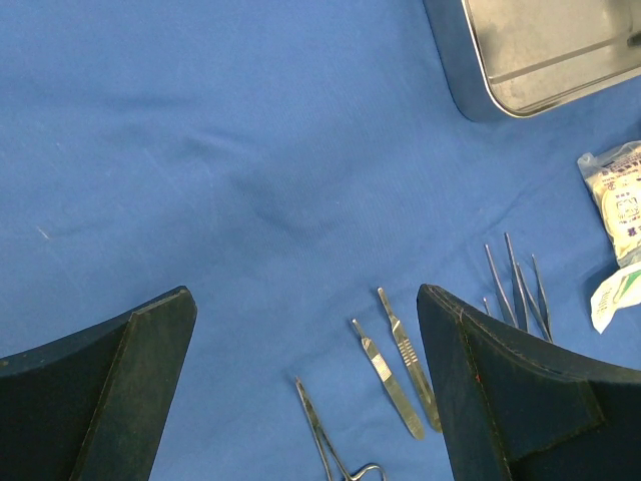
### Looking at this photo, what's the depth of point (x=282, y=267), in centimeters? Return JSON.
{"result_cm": 26.2}

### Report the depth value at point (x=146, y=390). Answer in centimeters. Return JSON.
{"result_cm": 10.8}

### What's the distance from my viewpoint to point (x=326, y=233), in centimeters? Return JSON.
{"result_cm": 26.9}

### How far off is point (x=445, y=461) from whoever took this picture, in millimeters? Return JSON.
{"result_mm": 307}

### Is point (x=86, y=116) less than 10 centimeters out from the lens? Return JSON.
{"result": false}

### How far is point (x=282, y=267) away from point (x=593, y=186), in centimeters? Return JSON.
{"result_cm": 26.6}

